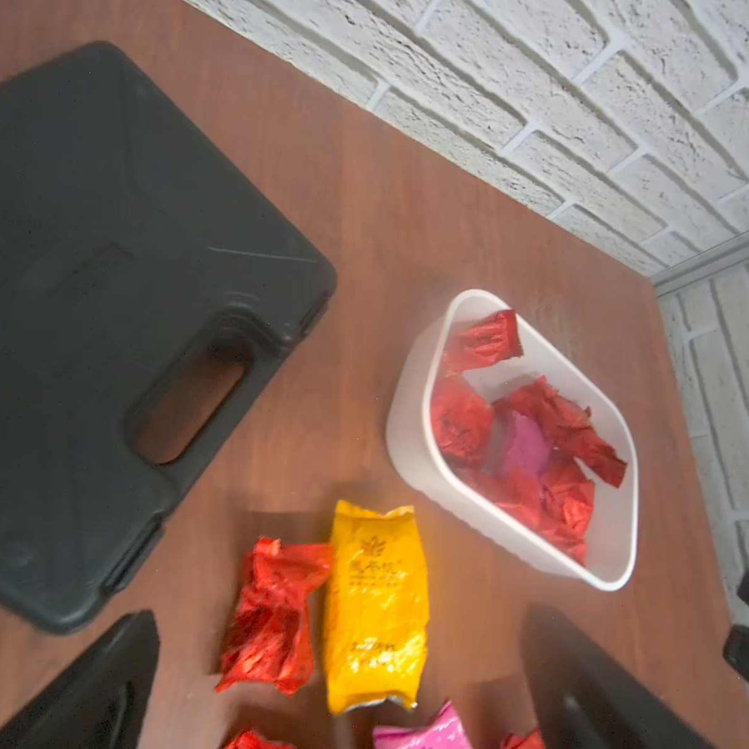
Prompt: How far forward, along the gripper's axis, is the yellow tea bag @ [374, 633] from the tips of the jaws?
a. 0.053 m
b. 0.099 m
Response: b.

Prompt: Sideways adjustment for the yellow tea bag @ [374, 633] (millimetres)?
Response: Right by 19 mm

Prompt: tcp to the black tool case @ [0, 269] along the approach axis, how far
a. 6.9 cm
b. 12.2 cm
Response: b.

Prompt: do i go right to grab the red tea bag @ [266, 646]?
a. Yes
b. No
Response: b.

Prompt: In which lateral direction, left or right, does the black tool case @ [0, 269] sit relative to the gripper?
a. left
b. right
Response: a.

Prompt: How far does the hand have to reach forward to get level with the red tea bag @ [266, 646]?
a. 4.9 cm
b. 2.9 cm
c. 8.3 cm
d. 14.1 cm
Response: c.

